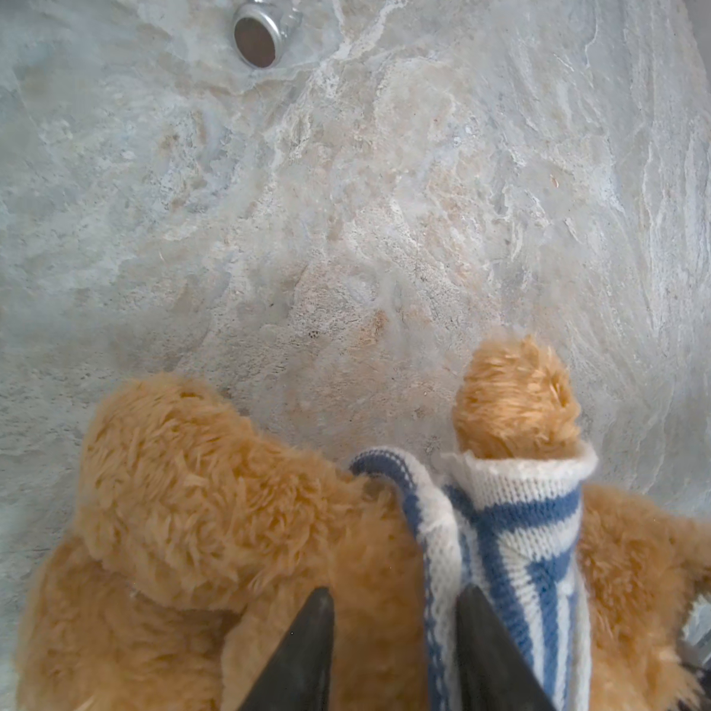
Tell me whether the small metal cylinder at 257,48 is left or right of the striped sweater at 494,514 in the image. Left.
Compared to the teddy bear at 218,522, does the striped sweater at 494,514 lie to the left or the right in this wrist-camera image? Right.
Does sliding the striped sweater at 494,514 across to the small metal cylinder at 257,48 bring it closer to the camera or take it farther from the camera? Farther.
Image-space vertical direction of the striped sweater at 494,514 relative to the small metal cylinder at 257,48: up or down? Down.
In camera depth, does carrying the small metal cylinder at 257,48 to the teddy bear at 218,522 take it farther from the lens or closer to the lens? Closer.
